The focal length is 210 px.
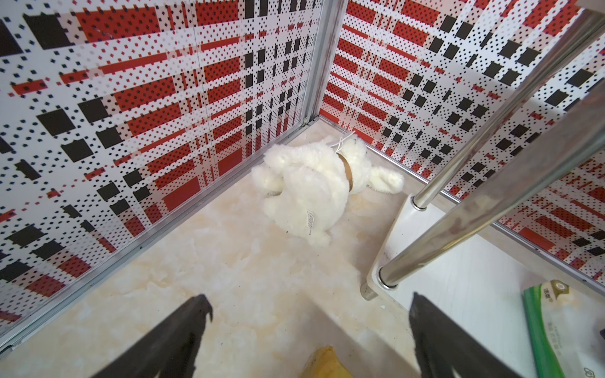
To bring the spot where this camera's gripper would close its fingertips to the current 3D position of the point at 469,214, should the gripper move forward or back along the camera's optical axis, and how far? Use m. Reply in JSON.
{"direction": "forward", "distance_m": 0.083}

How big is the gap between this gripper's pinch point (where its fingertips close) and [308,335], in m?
0.24

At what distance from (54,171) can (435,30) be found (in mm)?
605

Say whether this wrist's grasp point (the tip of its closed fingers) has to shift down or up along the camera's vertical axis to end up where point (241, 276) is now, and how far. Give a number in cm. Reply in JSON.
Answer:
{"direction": "down", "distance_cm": 7.3}

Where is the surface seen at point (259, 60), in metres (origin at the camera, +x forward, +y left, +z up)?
(0.383, 0.082, 0.213)

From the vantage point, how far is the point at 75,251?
0.28 metres

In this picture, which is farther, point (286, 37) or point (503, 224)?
point (503, 224)

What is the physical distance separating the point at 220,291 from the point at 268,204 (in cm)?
13.9

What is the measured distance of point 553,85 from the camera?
0.36m

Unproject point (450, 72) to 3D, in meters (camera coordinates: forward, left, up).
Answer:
(0.430, -0.295, 0.217)

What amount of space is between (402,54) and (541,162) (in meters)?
0.41

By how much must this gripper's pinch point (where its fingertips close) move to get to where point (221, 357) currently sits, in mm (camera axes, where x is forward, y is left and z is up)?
(159, 101, -142)

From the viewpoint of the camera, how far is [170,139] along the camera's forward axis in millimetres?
318

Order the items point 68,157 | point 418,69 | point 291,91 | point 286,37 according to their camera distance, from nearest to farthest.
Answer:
point 68,157 < point 286,37 < point 418,69 < point 291,91

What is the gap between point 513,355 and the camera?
260mm

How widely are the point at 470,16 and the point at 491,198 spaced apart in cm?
38.2

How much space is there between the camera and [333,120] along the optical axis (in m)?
0.64

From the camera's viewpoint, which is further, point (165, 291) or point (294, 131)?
point (294, 131)

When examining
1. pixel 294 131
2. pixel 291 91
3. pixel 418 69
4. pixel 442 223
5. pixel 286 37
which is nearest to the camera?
pixel 442 223

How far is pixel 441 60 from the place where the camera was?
42.7 centimetres

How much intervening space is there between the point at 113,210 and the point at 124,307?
0.406 ft

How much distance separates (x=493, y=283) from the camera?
31.6 cm

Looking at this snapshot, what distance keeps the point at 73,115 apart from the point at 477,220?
0.38 metres

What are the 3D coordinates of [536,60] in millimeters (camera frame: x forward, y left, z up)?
(357, -390, 199)

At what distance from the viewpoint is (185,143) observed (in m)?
0.34

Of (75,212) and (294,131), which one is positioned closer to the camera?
(75,212)

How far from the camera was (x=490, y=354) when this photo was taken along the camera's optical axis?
6.1 centimetres
